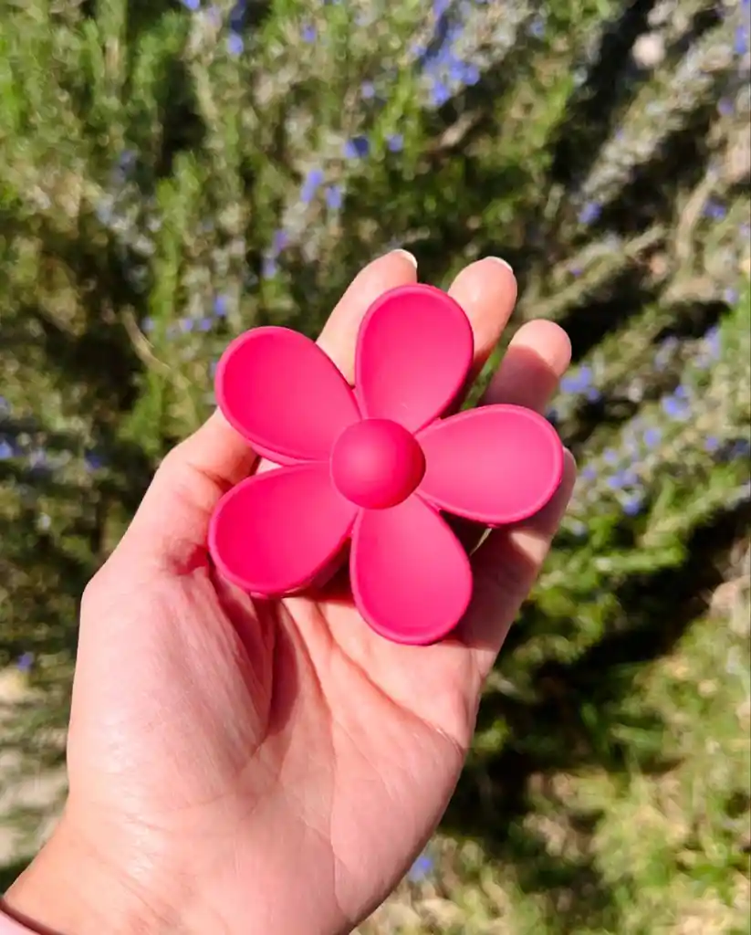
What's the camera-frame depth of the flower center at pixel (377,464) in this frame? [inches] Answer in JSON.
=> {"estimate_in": 12.1}
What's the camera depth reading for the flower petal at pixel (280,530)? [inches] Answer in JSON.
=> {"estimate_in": 12.3}
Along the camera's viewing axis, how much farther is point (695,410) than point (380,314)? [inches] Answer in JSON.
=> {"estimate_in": 2.7}
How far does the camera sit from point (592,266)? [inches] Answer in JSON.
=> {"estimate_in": 16.4}
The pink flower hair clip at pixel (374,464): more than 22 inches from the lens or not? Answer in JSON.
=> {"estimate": false}
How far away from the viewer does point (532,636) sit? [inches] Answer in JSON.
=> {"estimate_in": 16.2}
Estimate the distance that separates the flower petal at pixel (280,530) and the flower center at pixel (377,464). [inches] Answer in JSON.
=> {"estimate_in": 1.0}
